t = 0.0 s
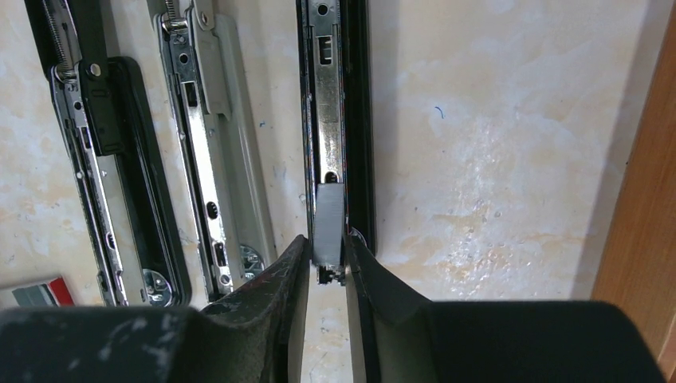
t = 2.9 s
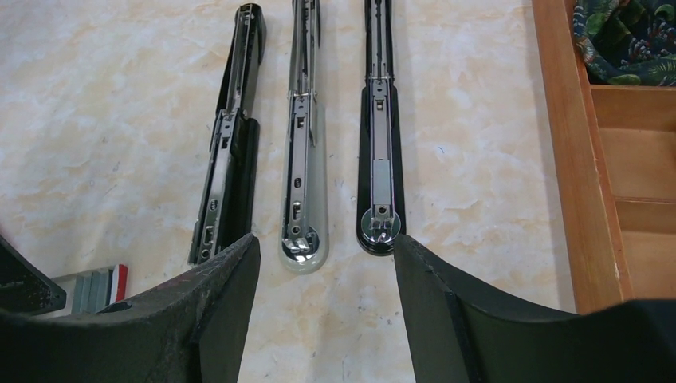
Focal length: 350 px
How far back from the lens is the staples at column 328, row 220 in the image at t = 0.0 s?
About 15.6 cm.

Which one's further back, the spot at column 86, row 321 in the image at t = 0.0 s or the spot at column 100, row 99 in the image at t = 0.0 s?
The spot at column 100, row 99 in the image at t = 0.0 s.

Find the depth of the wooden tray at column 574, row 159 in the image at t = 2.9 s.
About 23.6 cm.

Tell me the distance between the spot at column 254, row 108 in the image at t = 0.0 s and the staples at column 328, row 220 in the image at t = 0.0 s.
About 7.4 cm.

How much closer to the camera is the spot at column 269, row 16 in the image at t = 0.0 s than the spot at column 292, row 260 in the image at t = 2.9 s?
7.9 cm.

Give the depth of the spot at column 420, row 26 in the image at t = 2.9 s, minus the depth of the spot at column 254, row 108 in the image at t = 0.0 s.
16.6 cm.

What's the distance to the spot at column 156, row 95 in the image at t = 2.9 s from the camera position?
About 34.9 cm.

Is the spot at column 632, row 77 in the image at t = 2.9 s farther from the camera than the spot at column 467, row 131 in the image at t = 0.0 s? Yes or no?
Yes.

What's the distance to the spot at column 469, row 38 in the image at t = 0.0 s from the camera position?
About 15.5 cm.

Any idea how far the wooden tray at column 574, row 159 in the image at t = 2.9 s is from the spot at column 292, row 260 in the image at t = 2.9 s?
About 20.9 cm.

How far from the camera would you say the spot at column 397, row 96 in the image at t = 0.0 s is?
About 16.7 cm.

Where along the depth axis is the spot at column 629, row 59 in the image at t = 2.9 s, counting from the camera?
About 23.5 cm.

